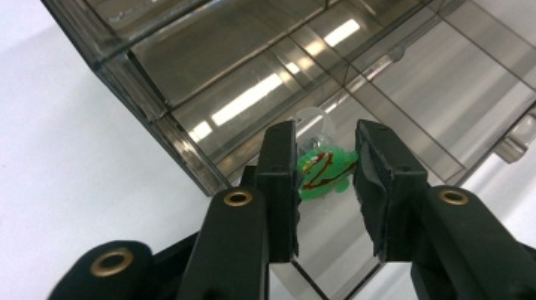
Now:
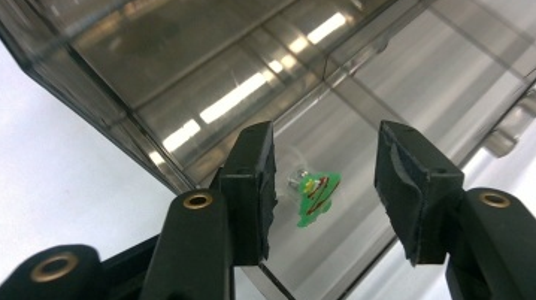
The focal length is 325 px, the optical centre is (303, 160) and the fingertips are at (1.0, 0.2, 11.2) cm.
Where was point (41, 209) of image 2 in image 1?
[74, 200]
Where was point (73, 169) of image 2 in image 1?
[103, 164]
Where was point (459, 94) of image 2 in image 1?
[472, 103]
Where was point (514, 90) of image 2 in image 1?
[525, 100]
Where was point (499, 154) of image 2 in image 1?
[509, 160]
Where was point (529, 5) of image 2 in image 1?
out of view
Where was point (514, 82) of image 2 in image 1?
[525, 93]
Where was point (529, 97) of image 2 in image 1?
out of view
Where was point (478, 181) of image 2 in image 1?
[490, 185]
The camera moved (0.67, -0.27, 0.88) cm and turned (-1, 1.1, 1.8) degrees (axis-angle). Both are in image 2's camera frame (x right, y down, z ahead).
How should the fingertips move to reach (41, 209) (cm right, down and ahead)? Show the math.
In image 1: (74, 200)
Lens distortion: small
Without the rotation = (74, 200) rotated by (1, -1.1, -1.8) degrees = (66, 202)
Disparity in x = 66 - 41 = 25 px
Pixels from centre = 66 - 303 = -237 px
Depth = (focal length · move right - pixels from centre · move ahead) / disparity = (325 · 0.67 - (-237) · 0.88) / 25 = (217.75 - (-208.56)) / 25 = 426.31 / 25 = 17.1 cm
Right of the camera ≈ -14.0 cm
Down from the camera ≈ 2.6 cm
From the fingertips = (right, down, depth) - fingertips = (-14.0, 2.6, 17.1) - (1.0, 0.2, 11.2) = (-15.0, 2.4, 5.9) cm
Between the fingers? no
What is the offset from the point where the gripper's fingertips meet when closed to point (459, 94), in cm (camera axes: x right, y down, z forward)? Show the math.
In image 1: (472, 103)
Lens distortion: small
Without the rotation = (472, 103) rotated by (1, -1.1, -1.8) degrees = (463, 93)
Disparity in x = 463 - 459 = 4 px, too small to triangulate
Depth ≈ 18.6 cm
Right of the camera = (x - centre x) · depth / focal length = (459 - 303) · 18.6 / 325 = 8.9 cm
Down from the camera = (y - centre y) · depth / focal length = (94 - 160) · 18.6 / 325 = -3.8 cm
From the fingertips = (right, down, depth) - fingertips = (8.9, -3.8, 18.6) - (1.0, 0.2, 11.2) = (7.9, -4.0, 7.4) cm
Between the fingers? no
